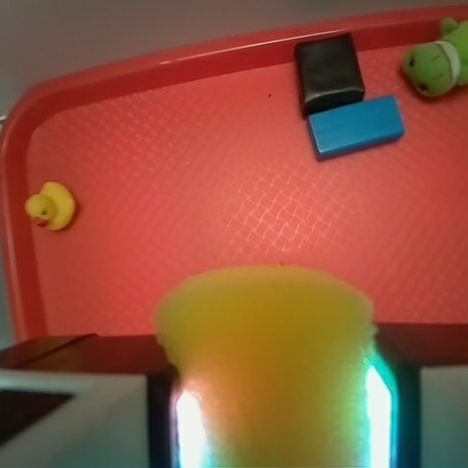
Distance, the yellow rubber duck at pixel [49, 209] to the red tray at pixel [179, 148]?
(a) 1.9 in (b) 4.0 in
b
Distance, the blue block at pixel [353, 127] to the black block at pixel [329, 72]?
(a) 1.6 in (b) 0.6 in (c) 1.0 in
a
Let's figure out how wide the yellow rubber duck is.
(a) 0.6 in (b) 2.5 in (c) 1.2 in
c
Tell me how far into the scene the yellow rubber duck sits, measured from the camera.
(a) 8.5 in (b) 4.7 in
a
